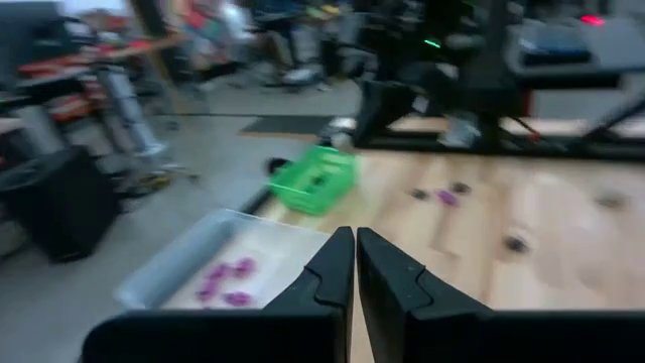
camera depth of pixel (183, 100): 443.6 cm.
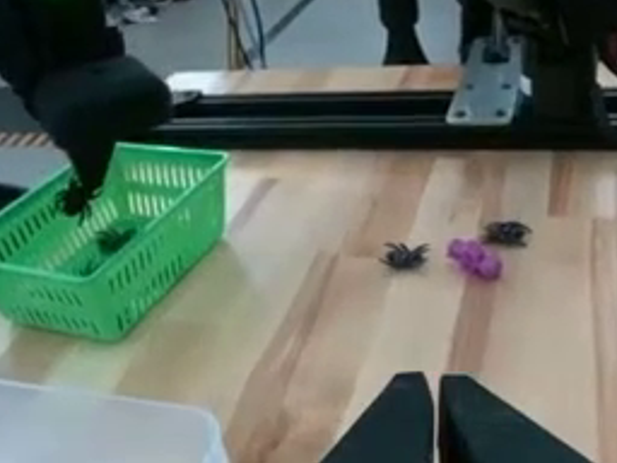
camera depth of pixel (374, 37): 333.5 cm.
